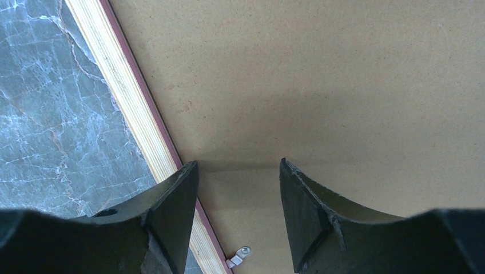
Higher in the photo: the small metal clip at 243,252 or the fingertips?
the fingertips
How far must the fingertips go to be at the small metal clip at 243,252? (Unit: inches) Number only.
2.9
